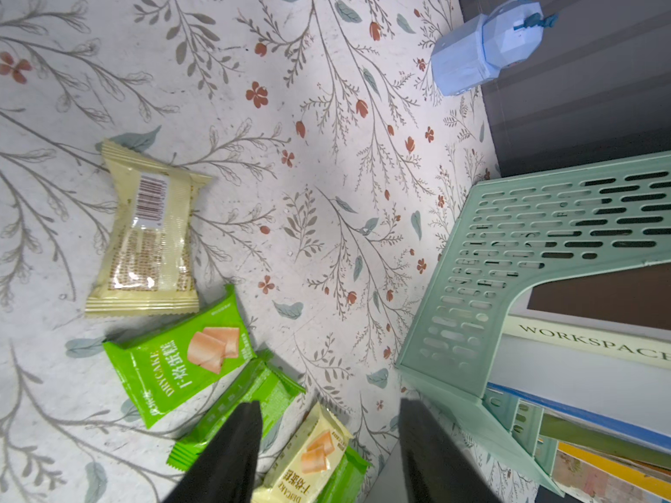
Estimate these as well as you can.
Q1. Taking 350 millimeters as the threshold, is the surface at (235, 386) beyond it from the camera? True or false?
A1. false

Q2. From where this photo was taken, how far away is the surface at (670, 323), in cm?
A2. 20.4 centimeters

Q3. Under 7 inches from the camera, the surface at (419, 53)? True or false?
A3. false

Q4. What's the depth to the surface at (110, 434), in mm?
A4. 158 millimeters

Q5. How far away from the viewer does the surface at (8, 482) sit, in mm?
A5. 132 millimeters

